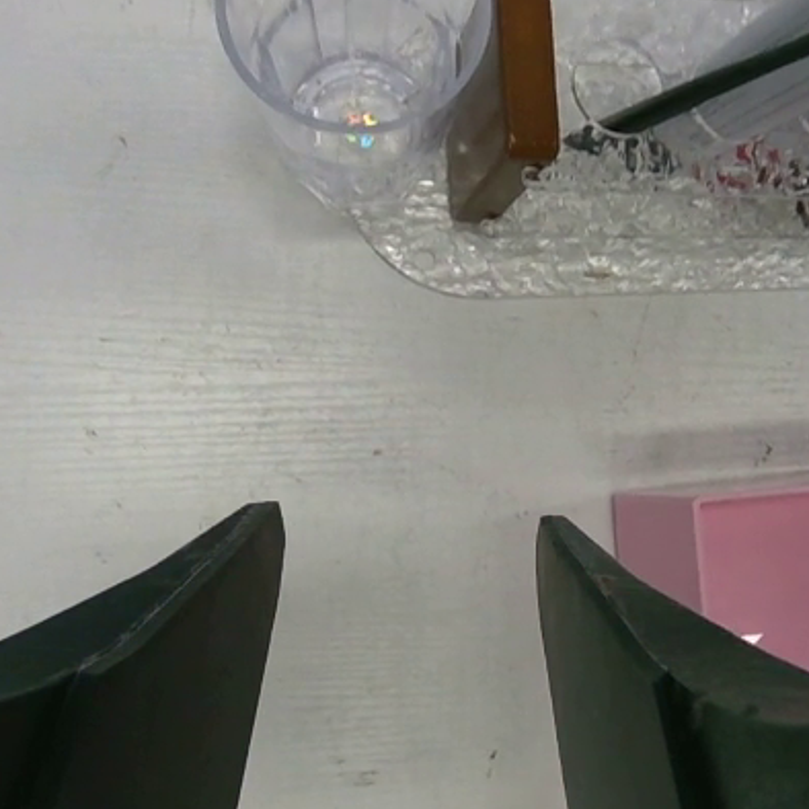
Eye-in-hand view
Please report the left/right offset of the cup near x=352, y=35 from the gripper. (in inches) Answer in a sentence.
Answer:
In the left-right direction, the cup near x=352, y=35 is displaced from the claw by 1.2 in to the left.
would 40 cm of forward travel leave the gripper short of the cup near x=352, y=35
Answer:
no
